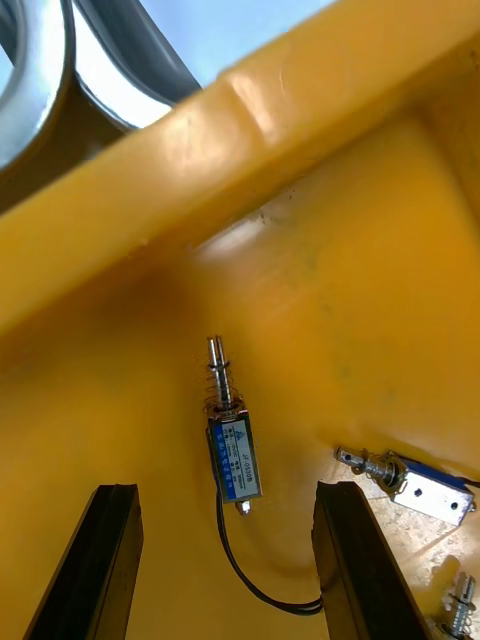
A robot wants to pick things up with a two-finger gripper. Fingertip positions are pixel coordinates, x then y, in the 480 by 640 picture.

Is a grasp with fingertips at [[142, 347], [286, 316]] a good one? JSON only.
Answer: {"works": false, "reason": "misses"}

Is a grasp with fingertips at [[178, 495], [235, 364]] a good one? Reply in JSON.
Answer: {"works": false, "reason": "slips"}

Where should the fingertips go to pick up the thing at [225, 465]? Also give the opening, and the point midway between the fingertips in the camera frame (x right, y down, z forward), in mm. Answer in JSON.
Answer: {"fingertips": [[177, 443], [280, 421]], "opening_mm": 37, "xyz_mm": [0, 43, 137]}

